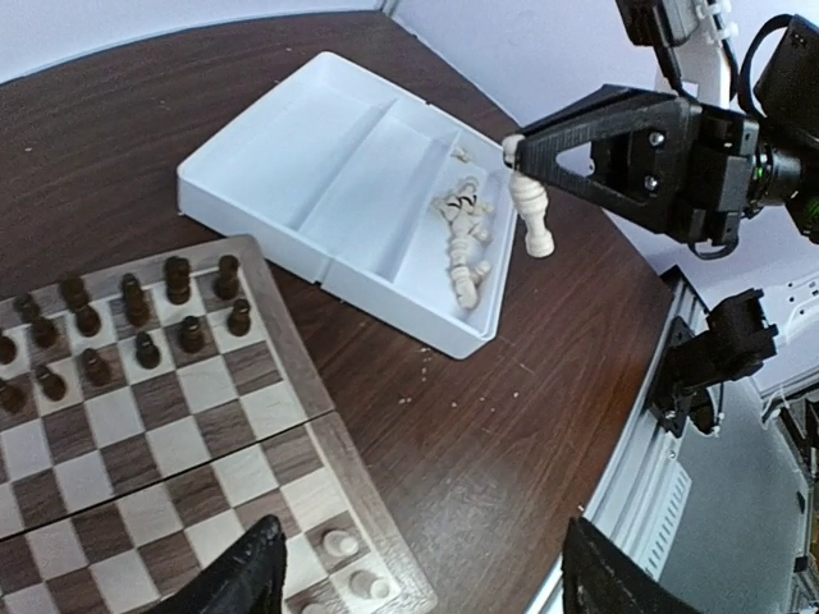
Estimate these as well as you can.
the move, not forward, that aims the claw at the white plastic tray at <314, 131>?
A: 11.6 cm left, 9.6 cm up
B: 11.6 cm left, 9.6 cm down
C: 11.6 cm right, 9.6 cm up
D: 11.6 cm right, 9.6 cm down
A
Along the approach direction, how far is the white plastic tray at <314, 131> past the fingertips?
A: 38.5 cm
B: 141.1 cm
C: 73.7 cm
A
distance gripper fingertips→the board at <135, 476>?
A: 35.8 cm
B: 68.2 cm
C: 18.8 cm
C
